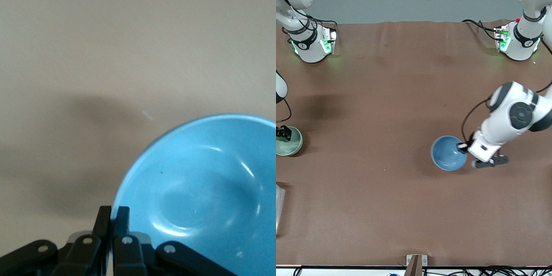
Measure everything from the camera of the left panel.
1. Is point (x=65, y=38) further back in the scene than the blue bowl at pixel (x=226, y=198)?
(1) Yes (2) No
1
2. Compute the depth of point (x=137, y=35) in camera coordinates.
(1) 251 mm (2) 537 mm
1
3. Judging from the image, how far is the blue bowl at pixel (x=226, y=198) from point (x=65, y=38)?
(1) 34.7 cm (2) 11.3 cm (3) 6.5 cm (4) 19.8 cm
4
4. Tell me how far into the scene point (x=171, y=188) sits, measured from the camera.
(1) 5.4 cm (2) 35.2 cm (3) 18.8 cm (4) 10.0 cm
3
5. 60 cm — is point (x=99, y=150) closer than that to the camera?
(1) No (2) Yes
2
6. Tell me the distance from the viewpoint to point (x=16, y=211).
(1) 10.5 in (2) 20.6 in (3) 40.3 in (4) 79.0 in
1
